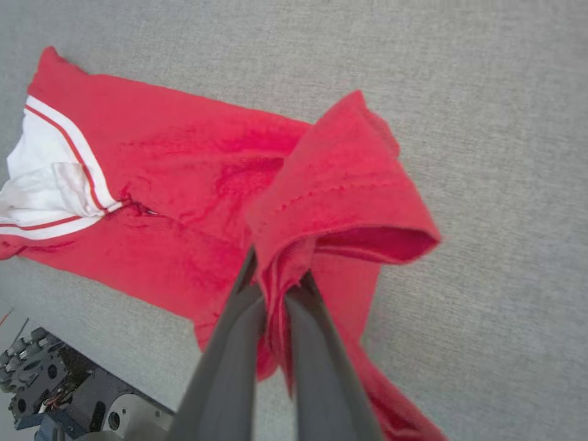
the garment at pixel (x=165, y=183) rearward offset from the spot at (x=427, y=373) (cm) ... 3.5
the spot at (x=198, y=246) rearward offset from the spot at (x=501, y=248) (cm) ... 3.8
the spot at (x=52, y=255) rearward offset from the spot at (x=416, y=65) (cm) ... 5.4
the spot at (x=265, y=116) depth value (cm) ... 19.3
